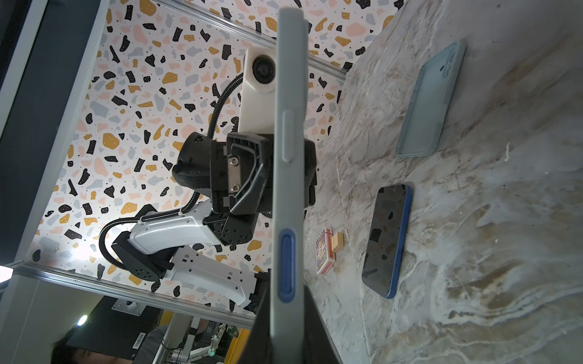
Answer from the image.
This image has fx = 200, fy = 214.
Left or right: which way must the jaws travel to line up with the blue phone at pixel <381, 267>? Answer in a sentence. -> To grasp the blue phone at pixel <381, 267>, the jaws have to slide right.
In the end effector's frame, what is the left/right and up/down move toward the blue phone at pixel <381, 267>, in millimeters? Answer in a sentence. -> Aligning the claw with the blue phone at pixel <381, 267> in the gripper's own frame takes 131 millimeters right and 143 millimeters down.
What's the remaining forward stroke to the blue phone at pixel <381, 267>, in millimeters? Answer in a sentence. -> The forward distance from the fingertips along the gripper's axis to the blue phone at pixel <381, 267> is 145 millimeters.
